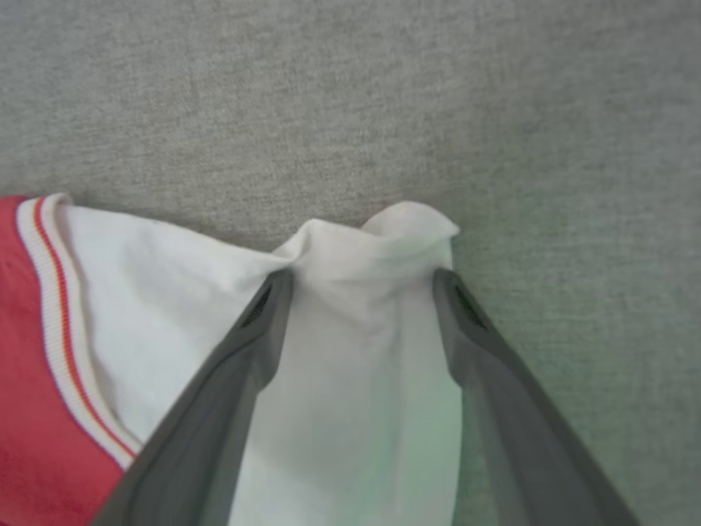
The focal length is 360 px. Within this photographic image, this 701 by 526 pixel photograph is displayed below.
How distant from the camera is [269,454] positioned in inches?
4.02

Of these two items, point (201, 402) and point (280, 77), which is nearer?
point (201, 402)

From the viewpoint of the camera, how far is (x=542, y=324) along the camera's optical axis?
0.089 metres

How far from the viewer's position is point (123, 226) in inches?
3.91

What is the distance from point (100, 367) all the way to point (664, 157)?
0.161m

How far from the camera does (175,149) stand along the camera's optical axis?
0.098m

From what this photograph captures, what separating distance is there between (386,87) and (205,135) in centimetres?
5.0

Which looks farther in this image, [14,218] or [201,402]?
[14,218]

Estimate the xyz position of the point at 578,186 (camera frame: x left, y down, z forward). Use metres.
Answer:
(-0.055, -0.018, 0.084)

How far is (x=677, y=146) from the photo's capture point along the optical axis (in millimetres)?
80

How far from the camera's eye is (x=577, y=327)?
88 mm

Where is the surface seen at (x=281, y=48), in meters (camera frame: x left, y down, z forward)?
(0.018, -0.055, 0.090)

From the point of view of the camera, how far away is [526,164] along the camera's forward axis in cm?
8.5

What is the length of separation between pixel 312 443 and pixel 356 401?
18 millimetres

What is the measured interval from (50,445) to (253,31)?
145mm

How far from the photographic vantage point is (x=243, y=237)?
0.321ft

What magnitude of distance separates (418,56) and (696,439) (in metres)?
0.122

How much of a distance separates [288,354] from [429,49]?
87 mm

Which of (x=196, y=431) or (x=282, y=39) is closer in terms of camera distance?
(x=196, y=431)

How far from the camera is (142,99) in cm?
9.8

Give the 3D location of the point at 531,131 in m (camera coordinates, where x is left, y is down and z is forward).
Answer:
(-0.043, -0.031, 0.084)
